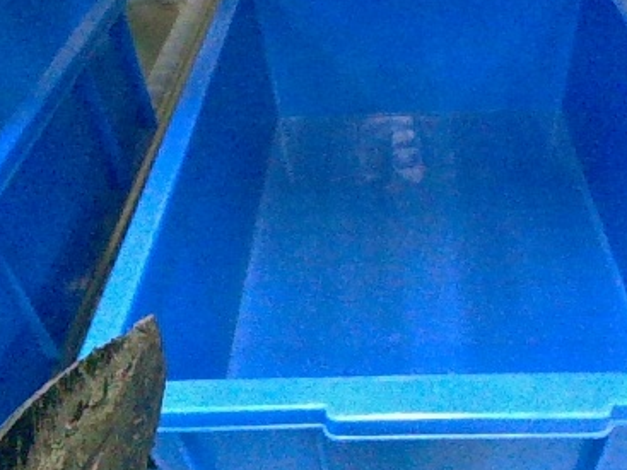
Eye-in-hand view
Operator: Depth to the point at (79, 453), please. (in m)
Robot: 0.083 m
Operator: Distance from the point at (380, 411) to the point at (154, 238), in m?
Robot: 0.163 m
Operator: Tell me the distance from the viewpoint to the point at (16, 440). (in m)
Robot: 0.079 m
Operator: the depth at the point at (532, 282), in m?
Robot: 0.562 m
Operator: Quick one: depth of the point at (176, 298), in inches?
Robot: 16.2 in
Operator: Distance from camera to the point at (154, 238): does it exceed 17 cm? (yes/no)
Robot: yes
